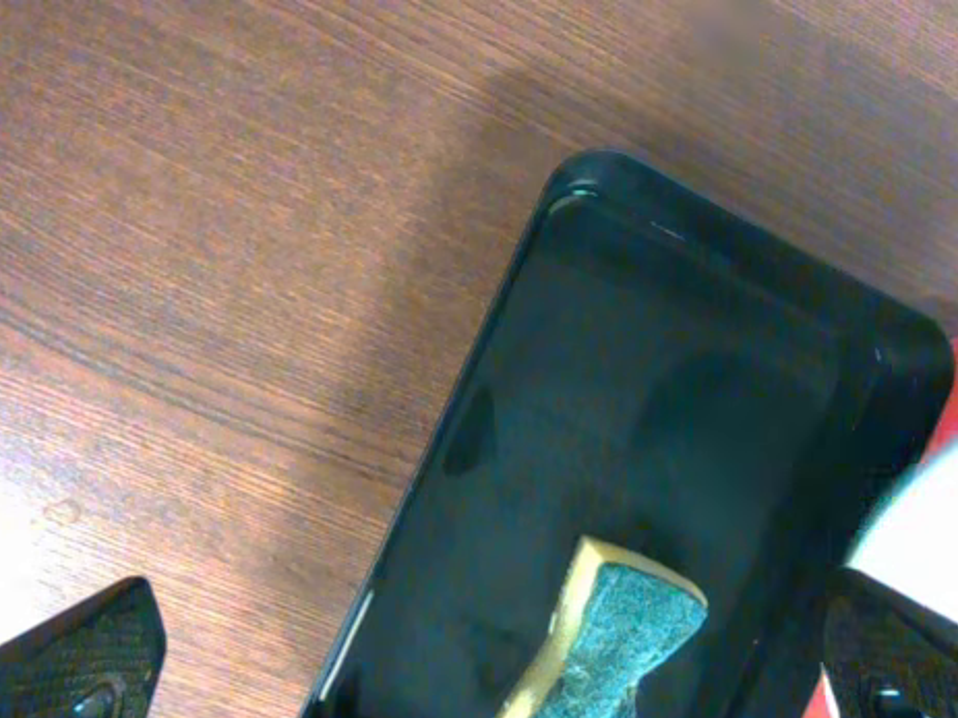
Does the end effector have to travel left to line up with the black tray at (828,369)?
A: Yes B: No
B
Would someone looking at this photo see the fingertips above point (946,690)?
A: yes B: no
A
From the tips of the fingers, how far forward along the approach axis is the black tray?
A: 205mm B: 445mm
A
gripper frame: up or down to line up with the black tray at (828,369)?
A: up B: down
B
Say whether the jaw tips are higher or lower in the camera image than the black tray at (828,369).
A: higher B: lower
B
